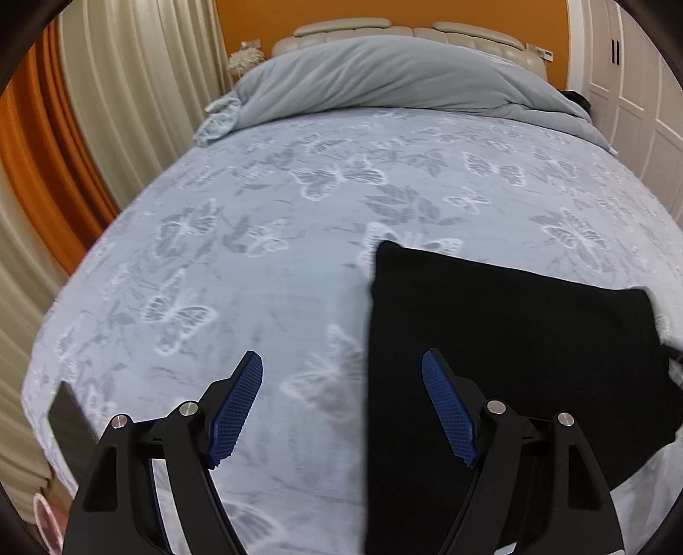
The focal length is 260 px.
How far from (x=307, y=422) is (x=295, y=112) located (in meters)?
0.87

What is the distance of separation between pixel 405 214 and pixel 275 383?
24.8cm

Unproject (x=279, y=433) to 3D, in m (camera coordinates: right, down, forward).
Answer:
(-0.047, 0.109, 0.172)

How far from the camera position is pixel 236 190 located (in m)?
0.42

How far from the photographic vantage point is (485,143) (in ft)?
1.59

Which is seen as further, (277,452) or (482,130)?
(482,130)

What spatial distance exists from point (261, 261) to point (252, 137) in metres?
0.56

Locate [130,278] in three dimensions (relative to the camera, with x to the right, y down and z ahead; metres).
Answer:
(-0.324, -0.015, 0.309)

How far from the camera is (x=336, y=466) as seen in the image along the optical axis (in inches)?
6.08

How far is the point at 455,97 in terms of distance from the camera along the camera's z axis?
24.98 inches

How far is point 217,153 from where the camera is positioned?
607 millimetres

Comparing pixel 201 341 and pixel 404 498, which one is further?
pixel 201 341

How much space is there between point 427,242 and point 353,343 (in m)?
0.15

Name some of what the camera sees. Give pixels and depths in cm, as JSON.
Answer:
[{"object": "grey duvet", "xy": [384, 81], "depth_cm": 62.5}, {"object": "butterfly-print bedspread", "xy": [299, 239], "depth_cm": 30.9}, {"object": "black pants", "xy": [512, 342], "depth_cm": 16.5}]

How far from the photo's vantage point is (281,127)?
66.9 centimetres

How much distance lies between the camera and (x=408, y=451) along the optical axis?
13.9 cm

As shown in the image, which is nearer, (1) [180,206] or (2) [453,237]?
(2) [453,237]

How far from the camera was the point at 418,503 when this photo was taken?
11.5 centimetres
